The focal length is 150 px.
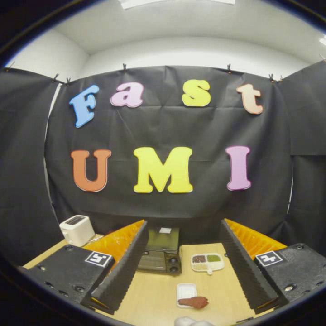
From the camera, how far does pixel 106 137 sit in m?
0.891

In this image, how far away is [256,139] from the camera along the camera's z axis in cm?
76.7

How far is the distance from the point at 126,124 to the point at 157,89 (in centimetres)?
33.7

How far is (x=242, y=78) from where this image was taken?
2.626ft

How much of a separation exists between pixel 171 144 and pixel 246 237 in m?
0.801

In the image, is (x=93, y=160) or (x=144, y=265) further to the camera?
(x=93, y=160)

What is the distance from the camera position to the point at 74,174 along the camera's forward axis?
88.4 centimetres

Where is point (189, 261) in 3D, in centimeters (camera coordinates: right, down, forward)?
(11.2, 57.6, 57.2)

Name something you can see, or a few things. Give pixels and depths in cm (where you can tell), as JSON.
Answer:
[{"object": "white toaster", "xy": [76, 230], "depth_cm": 62.2}, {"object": "worktop", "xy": [154, 294]}, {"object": "small white plate", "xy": [186, 292]}, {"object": "toaster oven", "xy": [161, 253], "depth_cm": 43.4}]

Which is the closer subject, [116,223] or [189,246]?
[189,246]

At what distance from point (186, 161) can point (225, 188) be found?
289mm

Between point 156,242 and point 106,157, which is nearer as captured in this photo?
point 156,242

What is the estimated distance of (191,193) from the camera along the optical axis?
0.825 metres

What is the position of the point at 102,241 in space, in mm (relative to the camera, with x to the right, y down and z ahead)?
(-53, 73, 95)

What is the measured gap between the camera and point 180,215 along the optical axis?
815 millimetres

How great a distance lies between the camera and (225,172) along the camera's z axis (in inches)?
31.49

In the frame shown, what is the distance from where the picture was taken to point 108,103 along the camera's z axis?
897 mm

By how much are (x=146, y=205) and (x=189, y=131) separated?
578mm
